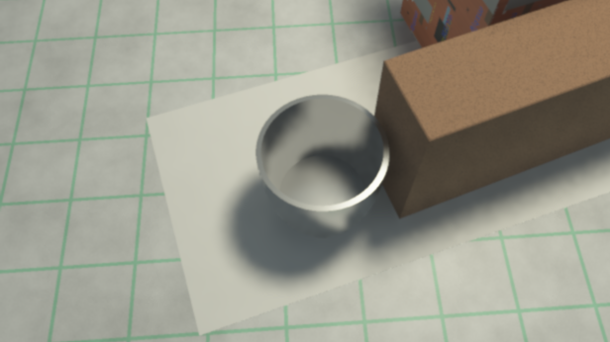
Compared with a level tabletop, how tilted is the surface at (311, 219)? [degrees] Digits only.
88
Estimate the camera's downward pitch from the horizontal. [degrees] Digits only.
63
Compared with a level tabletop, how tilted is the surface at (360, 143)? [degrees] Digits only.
85
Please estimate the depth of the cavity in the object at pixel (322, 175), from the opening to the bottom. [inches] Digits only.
2.8
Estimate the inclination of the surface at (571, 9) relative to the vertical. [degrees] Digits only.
90
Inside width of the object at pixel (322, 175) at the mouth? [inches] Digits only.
3.3
